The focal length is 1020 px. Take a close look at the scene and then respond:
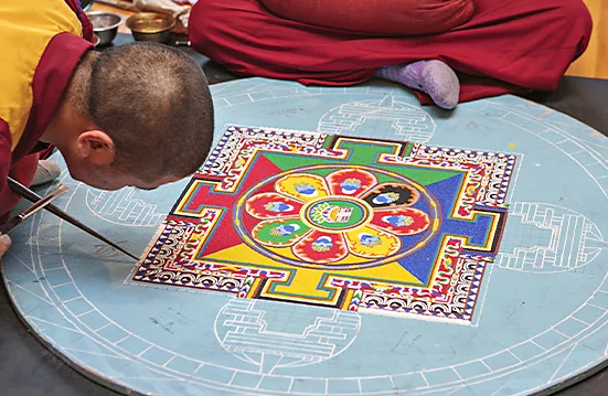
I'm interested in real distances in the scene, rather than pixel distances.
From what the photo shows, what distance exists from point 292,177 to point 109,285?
725mm

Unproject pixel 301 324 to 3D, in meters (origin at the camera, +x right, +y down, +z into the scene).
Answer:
(-0.01, 0.32, 2.56)

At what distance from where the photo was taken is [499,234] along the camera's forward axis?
9.47ft

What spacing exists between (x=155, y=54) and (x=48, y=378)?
829 millimetres

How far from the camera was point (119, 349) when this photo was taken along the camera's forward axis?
2507 millimetres

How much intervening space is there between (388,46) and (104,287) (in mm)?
1536

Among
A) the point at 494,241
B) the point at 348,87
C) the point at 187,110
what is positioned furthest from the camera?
the point at 348,87

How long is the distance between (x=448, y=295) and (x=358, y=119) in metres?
1.04

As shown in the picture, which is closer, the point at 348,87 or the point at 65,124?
the point at 65,124

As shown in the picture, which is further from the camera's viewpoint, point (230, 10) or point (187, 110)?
point (230, 10)

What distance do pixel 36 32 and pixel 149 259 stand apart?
73cm

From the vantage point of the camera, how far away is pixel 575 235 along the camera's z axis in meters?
2.86

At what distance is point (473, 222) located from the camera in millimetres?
2940

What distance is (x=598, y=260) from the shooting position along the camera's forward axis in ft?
9.06

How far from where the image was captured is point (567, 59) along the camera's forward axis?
3.69 metres

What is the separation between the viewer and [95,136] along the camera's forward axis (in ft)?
7.67

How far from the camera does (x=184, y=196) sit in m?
3.12

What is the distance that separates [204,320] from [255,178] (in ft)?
2.34

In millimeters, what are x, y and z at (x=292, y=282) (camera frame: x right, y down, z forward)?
(-29, 226, 2712)

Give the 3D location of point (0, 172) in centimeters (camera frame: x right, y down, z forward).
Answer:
(-69, -6, 230)

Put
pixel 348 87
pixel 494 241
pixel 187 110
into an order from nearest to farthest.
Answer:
1. pixel 187 110
2. pixel 494 241
3. pixel 348 87

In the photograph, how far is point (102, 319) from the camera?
103 inches

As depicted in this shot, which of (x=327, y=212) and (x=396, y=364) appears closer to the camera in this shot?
(x=396, y=364)
